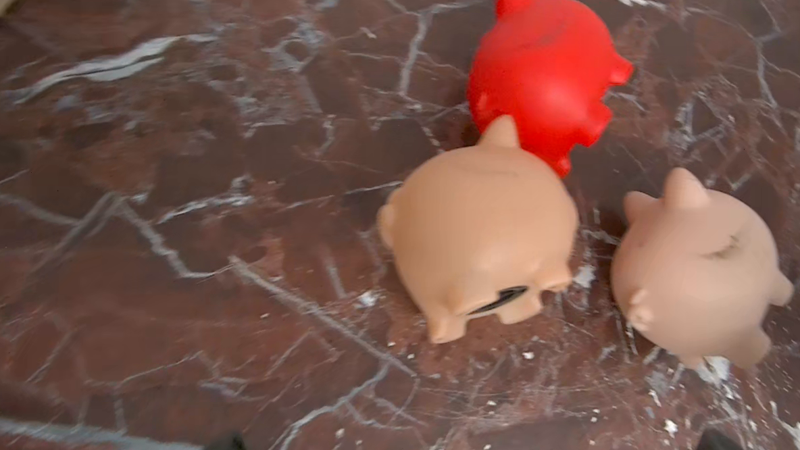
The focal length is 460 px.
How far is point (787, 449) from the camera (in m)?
0.378
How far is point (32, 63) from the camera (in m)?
0.293
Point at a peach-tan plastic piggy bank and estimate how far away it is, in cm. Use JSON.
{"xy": [696, 273], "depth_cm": 29.1}
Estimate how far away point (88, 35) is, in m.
0.308
